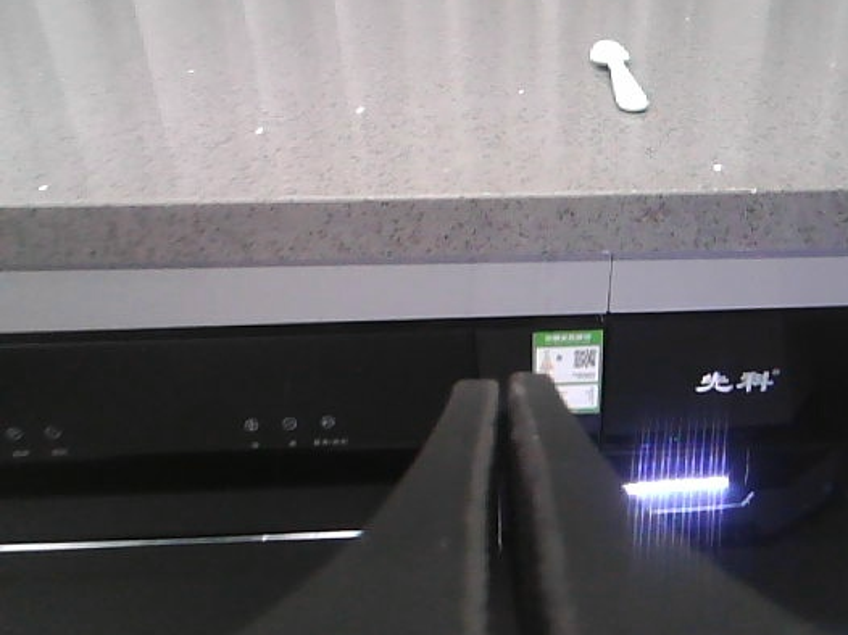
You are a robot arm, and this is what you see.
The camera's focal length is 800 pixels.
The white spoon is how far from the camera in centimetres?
59.1 cm.

